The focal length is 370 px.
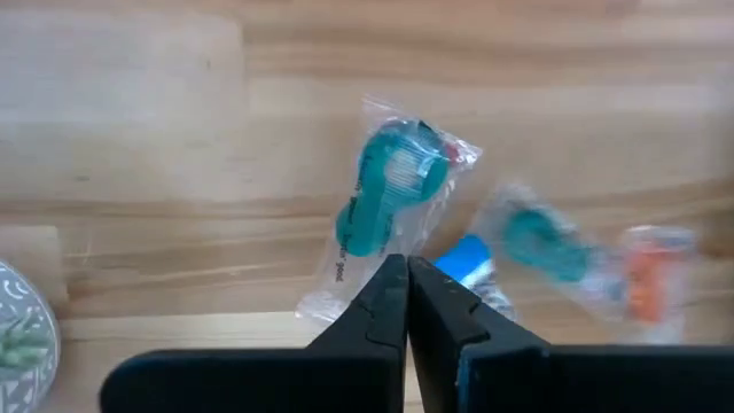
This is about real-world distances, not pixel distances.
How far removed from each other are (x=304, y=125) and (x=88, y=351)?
0.482 ft

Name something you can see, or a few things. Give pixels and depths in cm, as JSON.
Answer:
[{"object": "small sweets", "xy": [390, 195], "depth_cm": 16.7}]

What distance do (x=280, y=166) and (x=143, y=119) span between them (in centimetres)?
6.0

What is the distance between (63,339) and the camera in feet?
0.56

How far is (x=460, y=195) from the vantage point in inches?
6.68

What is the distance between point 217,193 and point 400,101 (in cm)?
9.0

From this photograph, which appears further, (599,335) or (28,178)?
(599,335)

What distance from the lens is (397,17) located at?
0.15 meters

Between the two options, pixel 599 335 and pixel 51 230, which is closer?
pixel 51 230

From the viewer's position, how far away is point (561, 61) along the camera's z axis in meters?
0.16

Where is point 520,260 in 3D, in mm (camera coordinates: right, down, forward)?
(69, 25, 175)

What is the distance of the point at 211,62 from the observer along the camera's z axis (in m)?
0.15

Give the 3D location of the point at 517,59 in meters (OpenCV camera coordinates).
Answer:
(0.062, -0.064, 0.161)

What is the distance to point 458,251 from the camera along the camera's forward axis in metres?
0.17

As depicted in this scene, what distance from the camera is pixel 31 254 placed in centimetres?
16.4

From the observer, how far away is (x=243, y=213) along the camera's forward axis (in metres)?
0.17

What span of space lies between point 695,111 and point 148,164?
246 millimetres
